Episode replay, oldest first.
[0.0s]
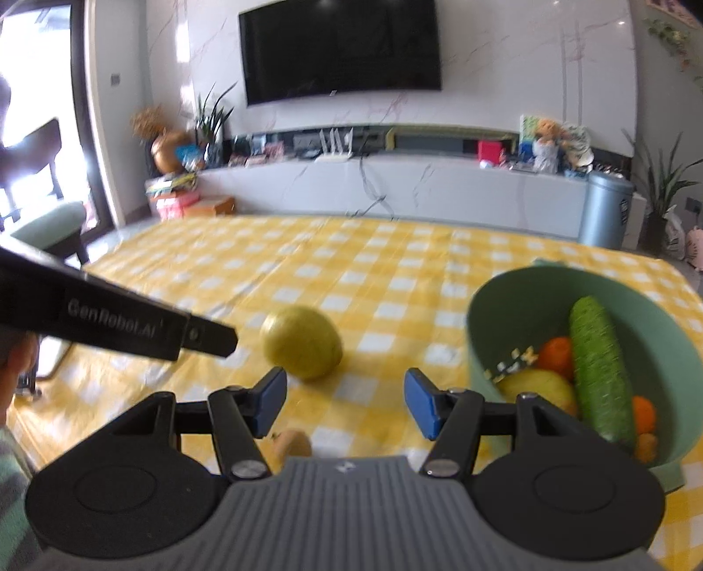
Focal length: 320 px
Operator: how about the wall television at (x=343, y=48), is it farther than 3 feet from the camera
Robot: Yes
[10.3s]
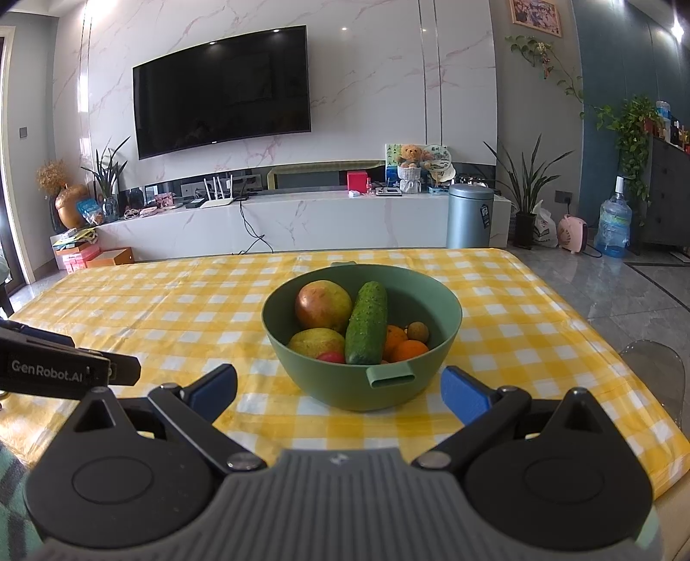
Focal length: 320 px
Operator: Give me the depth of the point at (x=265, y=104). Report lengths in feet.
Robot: 5.4
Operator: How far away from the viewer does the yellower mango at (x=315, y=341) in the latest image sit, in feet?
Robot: 1.0
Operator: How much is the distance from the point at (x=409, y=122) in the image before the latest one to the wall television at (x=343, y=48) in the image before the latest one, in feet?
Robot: 1.9
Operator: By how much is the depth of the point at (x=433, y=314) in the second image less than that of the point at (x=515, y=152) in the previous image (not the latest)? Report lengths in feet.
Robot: 3.9
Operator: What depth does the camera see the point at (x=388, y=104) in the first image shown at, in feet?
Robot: 5.4
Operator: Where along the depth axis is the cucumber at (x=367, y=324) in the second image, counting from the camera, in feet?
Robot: 0.9
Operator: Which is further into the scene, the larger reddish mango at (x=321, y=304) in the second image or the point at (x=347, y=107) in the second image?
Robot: point at (x=347, y=107) in the second image
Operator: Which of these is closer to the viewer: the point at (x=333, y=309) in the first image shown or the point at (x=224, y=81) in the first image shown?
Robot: point at (x=333, y=309) in the first image shown
